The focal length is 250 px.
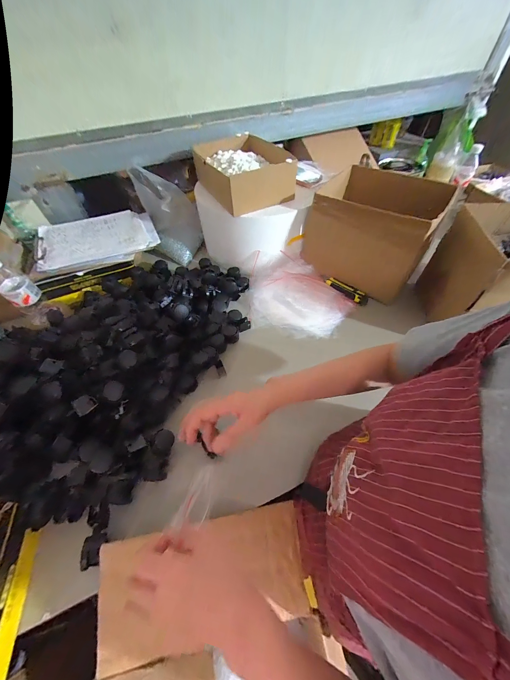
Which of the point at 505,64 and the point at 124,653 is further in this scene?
the point at 505,64

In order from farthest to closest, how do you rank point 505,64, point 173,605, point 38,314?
point 505,64, point 38,314, point 173,605

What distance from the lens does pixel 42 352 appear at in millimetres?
526

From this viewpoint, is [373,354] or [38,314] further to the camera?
[38,314]

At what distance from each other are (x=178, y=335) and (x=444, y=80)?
1.496 meters

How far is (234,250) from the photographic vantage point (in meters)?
0.781

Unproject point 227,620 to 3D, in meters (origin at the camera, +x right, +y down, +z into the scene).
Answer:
(-0.028, 0.281, 0.248)

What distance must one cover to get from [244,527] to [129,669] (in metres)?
0.231

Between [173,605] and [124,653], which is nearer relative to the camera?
[173,605]

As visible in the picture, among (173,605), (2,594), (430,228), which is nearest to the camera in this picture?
(173,605)

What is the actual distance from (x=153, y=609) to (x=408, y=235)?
2.535 ft

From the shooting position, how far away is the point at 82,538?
43.6 centimetres

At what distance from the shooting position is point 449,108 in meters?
1.118

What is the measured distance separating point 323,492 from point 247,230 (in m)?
0.660

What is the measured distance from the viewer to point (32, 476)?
1.482 feet

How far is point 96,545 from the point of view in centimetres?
40.1

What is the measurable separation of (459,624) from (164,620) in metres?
0.252

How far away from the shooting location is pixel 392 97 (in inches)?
39.12

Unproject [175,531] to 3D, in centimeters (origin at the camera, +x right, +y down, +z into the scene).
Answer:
(-10.1, 24.4, 31.5)

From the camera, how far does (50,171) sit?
735 millimetres

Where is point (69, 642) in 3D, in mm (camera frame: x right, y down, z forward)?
(-352, 574, 469)

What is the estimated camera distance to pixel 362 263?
2.240ft

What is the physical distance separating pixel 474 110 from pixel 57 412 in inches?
75.97
